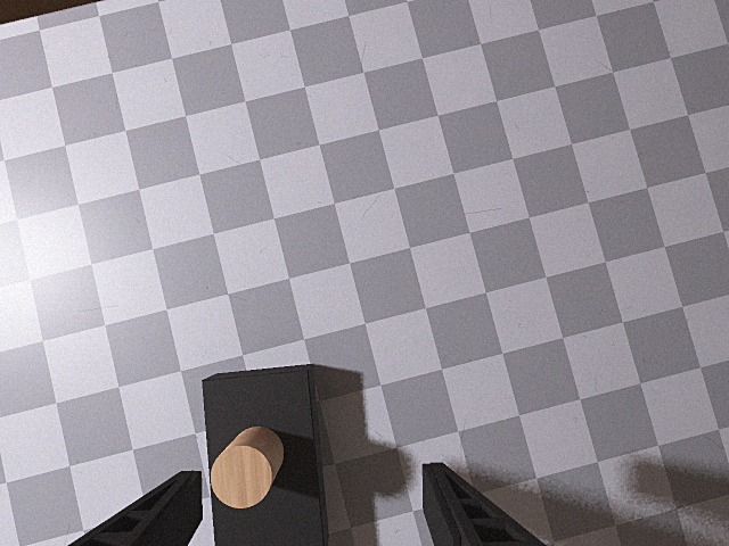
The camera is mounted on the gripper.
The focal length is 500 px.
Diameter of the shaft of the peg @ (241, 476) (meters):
0.020
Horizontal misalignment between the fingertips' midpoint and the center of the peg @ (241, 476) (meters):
0.026
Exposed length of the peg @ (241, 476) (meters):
0.026
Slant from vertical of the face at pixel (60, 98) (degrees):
90
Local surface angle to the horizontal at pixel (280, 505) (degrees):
0
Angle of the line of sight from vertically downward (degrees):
4
